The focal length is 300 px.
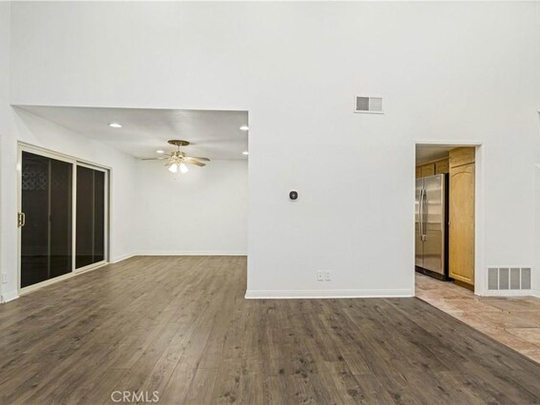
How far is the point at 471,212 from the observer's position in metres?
4.52

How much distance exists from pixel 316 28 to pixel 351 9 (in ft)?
1.91

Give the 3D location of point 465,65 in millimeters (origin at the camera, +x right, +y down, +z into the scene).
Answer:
(2850, -2003, 4322)

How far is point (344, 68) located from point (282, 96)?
0.97m

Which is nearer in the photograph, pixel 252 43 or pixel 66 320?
pixel 66 320

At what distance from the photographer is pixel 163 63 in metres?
4.12

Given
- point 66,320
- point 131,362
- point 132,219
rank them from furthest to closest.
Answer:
point 132,219 → point 66,320 → point 131,362

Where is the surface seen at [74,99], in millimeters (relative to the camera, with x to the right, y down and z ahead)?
(-2627, -1388, 4074)

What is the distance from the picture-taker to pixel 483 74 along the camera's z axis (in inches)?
171

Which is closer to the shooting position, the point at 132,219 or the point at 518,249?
the point at 518,249

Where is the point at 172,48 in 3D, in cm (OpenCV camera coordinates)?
(-133, -212, 412)

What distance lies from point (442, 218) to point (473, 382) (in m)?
3.52

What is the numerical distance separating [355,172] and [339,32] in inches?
78.4

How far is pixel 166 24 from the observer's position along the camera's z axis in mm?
4121

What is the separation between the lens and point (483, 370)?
2288 mm

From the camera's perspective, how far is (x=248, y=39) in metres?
4.17

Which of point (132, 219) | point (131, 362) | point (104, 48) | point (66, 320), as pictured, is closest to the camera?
point (131, 362)

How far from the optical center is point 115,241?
6843mm

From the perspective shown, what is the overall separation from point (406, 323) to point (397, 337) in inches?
17.3

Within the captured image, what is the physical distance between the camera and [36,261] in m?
4.62

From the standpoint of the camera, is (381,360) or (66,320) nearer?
(381,360)

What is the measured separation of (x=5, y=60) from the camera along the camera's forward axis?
13.0 feet

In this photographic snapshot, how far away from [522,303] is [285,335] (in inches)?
131
